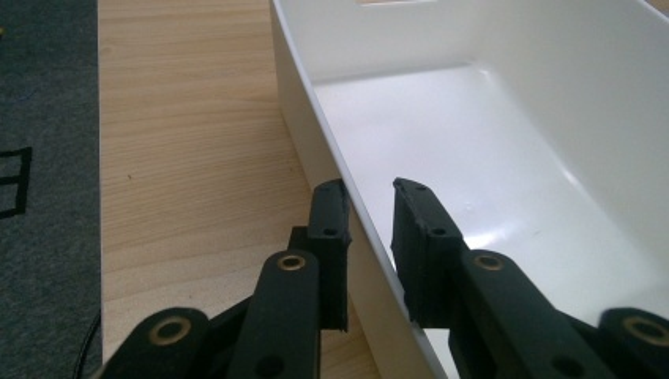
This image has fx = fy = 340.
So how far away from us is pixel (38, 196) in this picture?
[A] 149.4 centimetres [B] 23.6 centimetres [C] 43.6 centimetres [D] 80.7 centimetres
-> [D] 80.7 centimetres
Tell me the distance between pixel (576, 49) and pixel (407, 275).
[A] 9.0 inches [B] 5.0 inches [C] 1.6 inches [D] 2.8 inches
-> [A] 9.0 inches
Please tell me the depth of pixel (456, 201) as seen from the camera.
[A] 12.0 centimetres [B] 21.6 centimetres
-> [B] 21.6 centimetres
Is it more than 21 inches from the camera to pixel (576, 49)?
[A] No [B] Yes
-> [A] No
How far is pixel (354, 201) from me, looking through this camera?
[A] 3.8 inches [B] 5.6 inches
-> [A] 3.8 inches
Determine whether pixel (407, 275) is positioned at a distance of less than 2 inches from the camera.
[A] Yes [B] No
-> [B] No
